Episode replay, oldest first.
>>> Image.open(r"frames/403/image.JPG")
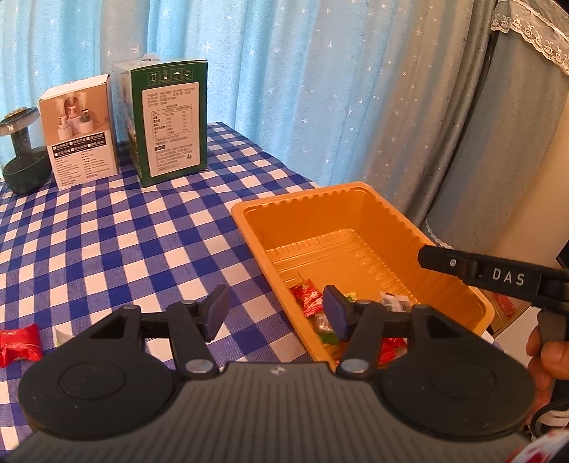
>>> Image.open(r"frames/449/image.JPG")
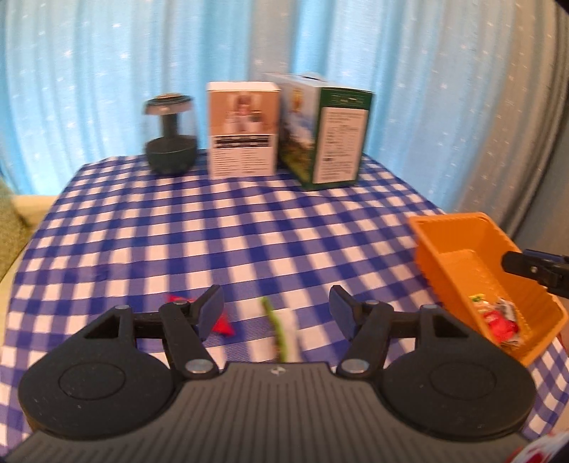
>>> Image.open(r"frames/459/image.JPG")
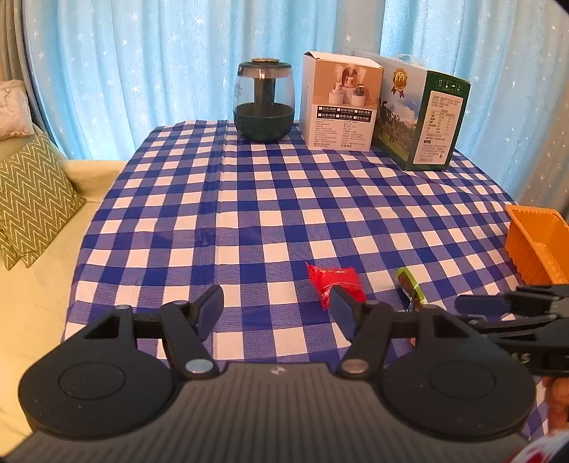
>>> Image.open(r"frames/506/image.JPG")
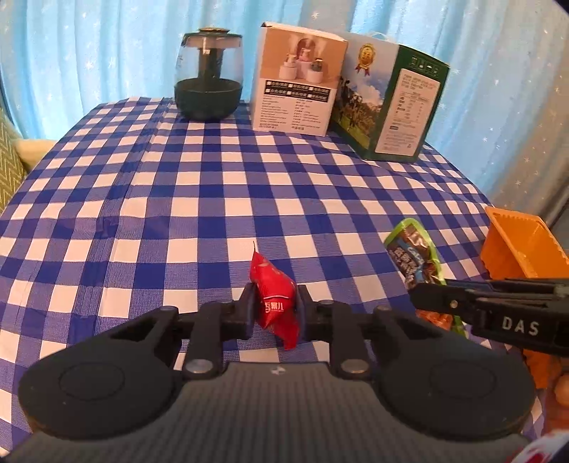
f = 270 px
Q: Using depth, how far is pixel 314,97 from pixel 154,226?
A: 33.3 cm
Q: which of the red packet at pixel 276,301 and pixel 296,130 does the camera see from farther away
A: pixel 296,130
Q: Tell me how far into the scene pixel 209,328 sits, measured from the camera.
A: 7.9 cm
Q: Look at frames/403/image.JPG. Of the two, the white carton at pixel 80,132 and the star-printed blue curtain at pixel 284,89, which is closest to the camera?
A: the white carton
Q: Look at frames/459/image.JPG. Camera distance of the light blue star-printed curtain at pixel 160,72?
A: 71.6 cm
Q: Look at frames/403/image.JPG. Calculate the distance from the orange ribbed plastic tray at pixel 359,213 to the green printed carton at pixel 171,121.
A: 33.2 cm
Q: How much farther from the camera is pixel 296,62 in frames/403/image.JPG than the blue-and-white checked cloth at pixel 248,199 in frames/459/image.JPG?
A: 31.0 cm
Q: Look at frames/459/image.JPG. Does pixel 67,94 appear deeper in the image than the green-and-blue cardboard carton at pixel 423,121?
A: yep
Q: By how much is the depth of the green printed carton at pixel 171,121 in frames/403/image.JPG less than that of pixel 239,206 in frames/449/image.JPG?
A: 7.6 cm
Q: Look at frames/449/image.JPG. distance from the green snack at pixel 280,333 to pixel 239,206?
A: 25.2 cm
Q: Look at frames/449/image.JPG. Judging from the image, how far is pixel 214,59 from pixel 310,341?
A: 79.3 cm
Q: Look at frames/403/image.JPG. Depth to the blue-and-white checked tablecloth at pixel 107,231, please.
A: 32.9 cm
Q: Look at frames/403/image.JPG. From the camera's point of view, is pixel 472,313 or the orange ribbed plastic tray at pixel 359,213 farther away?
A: the orange ribbed plastic tray at pixel 359,213
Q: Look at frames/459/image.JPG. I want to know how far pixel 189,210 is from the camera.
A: 35.5 cm
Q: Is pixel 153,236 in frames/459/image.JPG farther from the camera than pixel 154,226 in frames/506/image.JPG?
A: yep
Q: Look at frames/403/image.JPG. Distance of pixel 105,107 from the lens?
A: 36.0 cm
